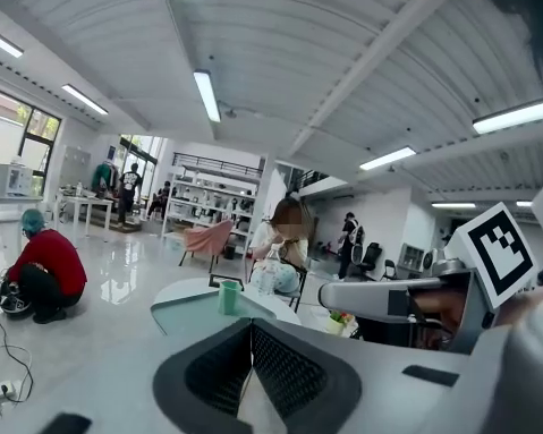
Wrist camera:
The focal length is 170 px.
The depth of the point at (91, 258) is 152 centimetres.
Looking at the point at (353, 298) and the point at (184, 264), the one further back is the point at (184, 264).
The camera sees the point at (344, 98) at a depth of 194 centimetres.
